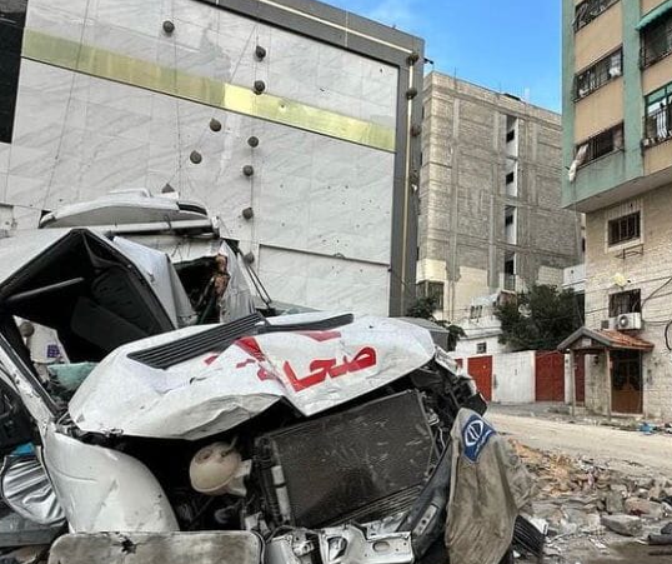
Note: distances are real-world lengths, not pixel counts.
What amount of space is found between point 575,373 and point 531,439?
39.0 feet

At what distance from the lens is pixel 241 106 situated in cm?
1235

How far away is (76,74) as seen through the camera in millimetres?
11099

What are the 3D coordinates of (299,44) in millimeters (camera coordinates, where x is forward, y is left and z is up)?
(13301, 746, 4904)

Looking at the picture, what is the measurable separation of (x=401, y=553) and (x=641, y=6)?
975 inches

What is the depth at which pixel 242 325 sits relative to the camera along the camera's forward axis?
9.61 feet

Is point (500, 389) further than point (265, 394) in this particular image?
Yes

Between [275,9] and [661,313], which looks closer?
[275,9]

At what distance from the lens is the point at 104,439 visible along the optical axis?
247 centimetres

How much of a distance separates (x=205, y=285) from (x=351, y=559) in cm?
328

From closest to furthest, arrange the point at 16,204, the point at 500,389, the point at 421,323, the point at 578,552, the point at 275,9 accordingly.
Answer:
the point at 421,323
the point at 578,552
the point at 16,204
the point at 275,9
the point at 500,389

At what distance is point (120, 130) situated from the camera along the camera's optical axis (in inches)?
443

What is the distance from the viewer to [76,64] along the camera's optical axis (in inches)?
438

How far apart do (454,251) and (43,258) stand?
4317cm

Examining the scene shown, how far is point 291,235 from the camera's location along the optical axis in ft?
40.4

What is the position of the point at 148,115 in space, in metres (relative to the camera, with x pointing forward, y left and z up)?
(11.50, 3.40, 2.95)

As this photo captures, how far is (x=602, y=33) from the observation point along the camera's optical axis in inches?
945

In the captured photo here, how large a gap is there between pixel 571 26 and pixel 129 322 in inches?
1061

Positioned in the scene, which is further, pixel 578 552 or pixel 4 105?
pixel 4 105

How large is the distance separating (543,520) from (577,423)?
49.0 feet

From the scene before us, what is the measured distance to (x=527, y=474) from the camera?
3046mm

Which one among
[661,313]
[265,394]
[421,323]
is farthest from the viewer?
[661,313]

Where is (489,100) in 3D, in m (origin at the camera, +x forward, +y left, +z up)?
(49.31, -12.21, 14.06)
